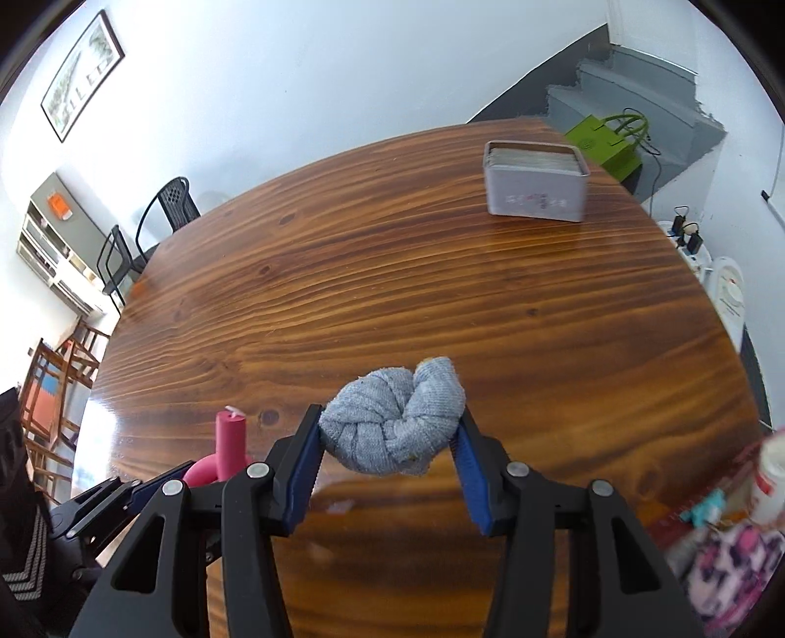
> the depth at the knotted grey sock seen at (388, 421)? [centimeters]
roughly 10.2 centimeters
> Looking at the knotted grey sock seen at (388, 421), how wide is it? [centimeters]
roughly 5.2 centimeters
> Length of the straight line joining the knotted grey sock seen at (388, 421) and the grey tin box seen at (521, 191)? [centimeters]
roughly 26.9 centimeters
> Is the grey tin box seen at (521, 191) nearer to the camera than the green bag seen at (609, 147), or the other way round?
the grey tin box
